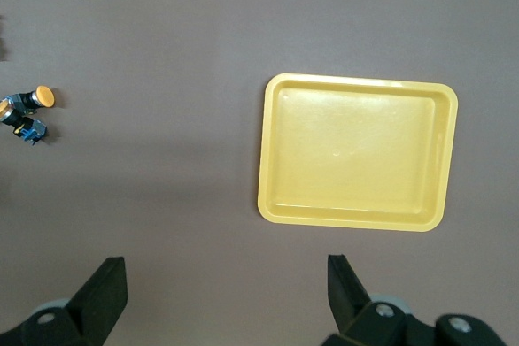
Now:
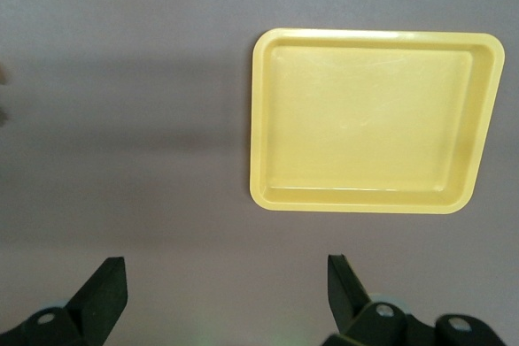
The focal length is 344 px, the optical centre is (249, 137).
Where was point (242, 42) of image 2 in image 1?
[256, 84]
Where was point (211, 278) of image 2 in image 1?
[217, 289]
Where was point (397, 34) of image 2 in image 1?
[375, 82]
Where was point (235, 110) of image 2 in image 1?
[248, 137]
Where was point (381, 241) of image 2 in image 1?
[368, 257]
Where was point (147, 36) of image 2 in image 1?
[183, 76]
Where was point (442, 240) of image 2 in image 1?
[421, 258]
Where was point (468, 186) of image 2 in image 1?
[439, 207]
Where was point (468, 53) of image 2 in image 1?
[431, 99]
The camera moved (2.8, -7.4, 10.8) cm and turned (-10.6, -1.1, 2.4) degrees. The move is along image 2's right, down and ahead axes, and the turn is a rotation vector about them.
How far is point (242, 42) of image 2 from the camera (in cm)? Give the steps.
Same point in image 1: (256, 84)
Lens distortion: small
Corrected for the turn = (256, 84) rotated by (10.6, 1.1, -2.4) degrees = (259, 16)
Disparity in y = 16 - 42 = -26 px
Pixels from centre = 16 - 137 = -121 px
Depth = (focal length * move down - pixels from centre * move ahead) / disparity = (344 * (-7.4) - (-121) * 10.8) / (-26) = (-2545.6 - (-1306.8)) / (-26) = -1238.8 / (-26) = 47.6 cm
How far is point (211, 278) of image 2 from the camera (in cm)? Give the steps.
Same point in image 1: (217, 289)
Lens distortion: small
Corrected for the turn = (217, 289) rotated by (10.6, 1.1, -2.4) degrees = (230, 219)
Disparity in y = 219 - 278 = -59 px
Pixels from centre = 219 - 137 = 82 px
Depth = (focal length * move down - pixels from centre * move ahead) / disparity = (344 * (-7.4) - 82 * 10.8) / (-59) = (-2545.6 - 885.6) / (-59) = -3431.2 / (-59) = 58.2 cm
